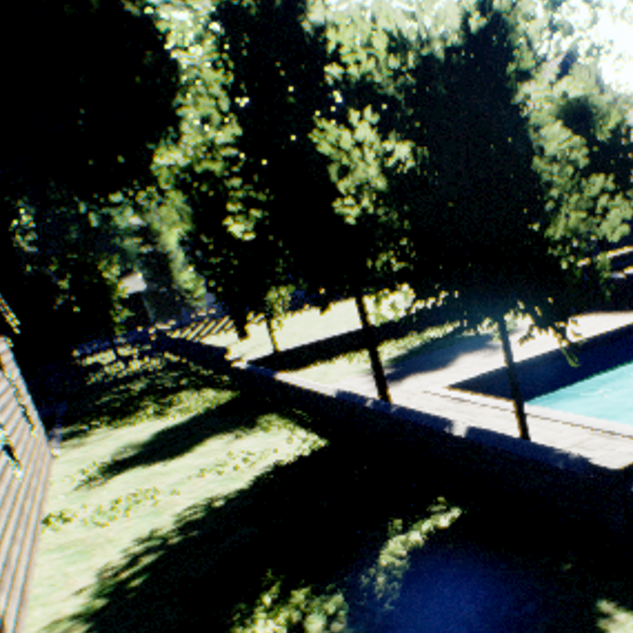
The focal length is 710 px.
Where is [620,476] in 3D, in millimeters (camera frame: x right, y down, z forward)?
(2838, 1470, 6126)

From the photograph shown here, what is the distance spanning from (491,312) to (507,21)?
3710 mm

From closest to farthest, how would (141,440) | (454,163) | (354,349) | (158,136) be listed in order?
(454,163) → (141,440) → (354,349) → (158,136)

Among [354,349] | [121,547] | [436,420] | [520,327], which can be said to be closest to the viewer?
[436,420]

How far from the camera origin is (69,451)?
70.1ft

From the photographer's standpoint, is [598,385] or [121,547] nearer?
[121,547]

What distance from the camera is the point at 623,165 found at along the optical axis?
26.0 m

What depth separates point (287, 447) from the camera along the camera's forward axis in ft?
48.5

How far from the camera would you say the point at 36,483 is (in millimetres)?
15410

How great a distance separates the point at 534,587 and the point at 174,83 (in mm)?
39313

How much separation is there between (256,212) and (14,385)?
7.72 metres

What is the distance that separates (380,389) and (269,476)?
357cm

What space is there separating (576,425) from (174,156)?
15.1 meters

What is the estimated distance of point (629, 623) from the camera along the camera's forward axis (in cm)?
518

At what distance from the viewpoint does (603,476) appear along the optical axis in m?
6.35

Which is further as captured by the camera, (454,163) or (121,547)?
(121,547)

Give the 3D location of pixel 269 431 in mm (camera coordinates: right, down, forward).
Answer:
(-997, 2732, 16763)

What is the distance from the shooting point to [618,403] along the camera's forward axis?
58.4 ft

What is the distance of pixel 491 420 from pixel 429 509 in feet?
12.7

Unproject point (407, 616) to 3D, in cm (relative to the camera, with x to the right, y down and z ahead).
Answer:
(84, 285, 636)

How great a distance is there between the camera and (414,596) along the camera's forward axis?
674cm

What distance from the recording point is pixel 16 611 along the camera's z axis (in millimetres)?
9084

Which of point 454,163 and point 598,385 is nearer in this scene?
point 454,163
